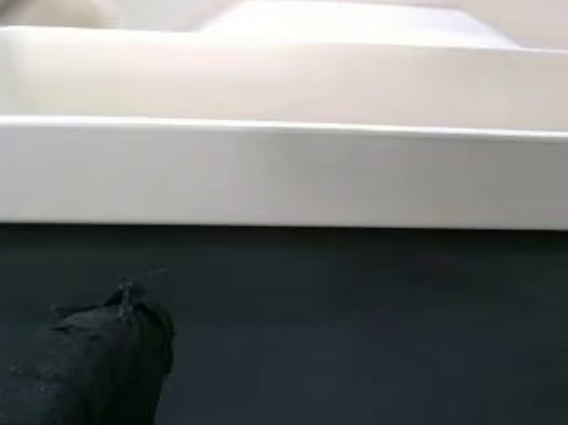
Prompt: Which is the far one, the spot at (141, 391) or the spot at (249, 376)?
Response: spot at (249, 376)

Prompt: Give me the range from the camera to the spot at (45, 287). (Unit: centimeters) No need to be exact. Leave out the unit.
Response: 17

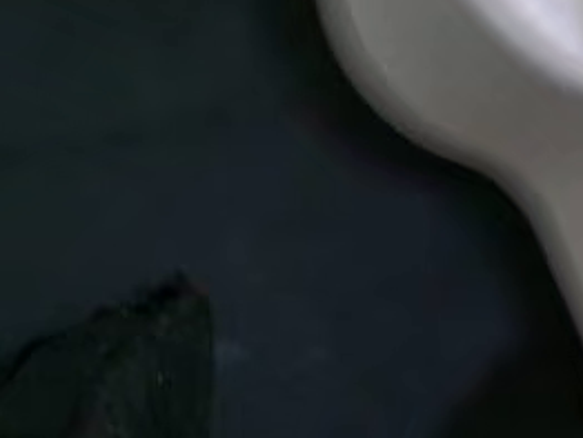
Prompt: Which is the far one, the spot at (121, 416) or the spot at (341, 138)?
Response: spot at (341, 138)

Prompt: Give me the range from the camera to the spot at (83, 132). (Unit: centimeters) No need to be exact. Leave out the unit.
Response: 13

